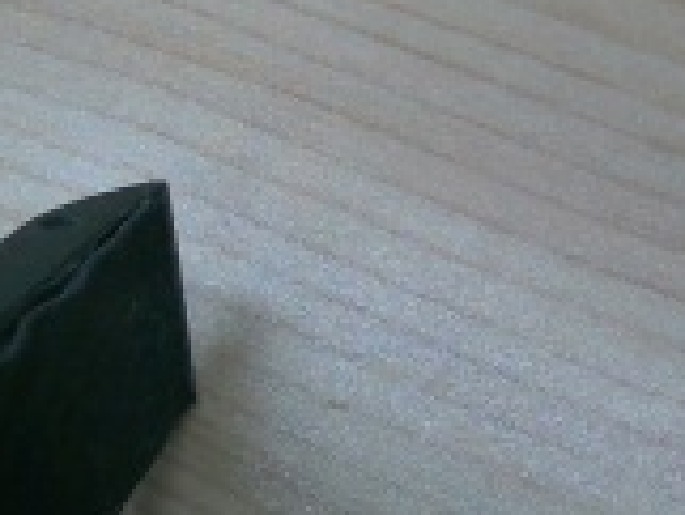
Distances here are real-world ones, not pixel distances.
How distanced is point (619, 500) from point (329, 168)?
0.157ft

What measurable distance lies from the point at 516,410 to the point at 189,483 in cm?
3.3

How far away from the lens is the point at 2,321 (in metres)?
0.068

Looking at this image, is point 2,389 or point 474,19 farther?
point 474,19

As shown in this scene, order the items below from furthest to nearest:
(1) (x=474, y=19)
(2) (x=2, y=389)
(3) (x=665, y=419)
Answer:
(1) (x=474, y=19) > (3) (x=665, y=419) > (2) (x=2, y=389)

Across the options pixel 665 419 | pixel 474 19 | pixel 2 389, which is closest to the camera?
pixel 2 389

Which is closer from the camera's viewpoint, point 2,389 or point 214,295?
point 2,389

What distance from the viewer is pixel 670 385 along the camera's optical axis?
0.299ft

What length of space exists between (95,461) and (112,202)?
2.1cm

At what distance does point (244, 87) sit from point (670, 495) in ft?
0.219

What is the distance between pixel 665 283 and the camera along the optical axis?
0.095 meters

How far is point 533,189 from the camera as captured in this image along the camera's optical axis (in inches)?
4.01

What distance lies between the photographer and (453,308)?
0.099 metres

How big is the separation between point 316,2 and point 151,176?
0.096ft

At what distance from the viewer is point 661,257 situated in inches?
3.78

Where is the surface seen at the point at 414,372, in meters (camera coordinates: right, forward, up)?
(0.008, 0.098, -0.012)

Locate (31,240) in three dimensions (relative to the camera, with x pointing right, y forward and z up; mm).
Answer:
(-23, 77, 2)

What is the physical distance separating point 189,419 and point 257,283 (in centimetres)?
1.5

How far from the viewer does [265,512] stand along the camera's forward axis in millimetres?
96

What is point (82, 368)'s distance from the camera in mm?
74

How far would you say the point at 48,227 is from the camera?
0.260 ft

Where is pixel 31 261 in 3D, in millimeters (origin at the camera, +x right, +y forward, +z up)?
(-22, 74, 0)

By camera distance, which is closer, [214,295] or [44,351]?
[44,351]
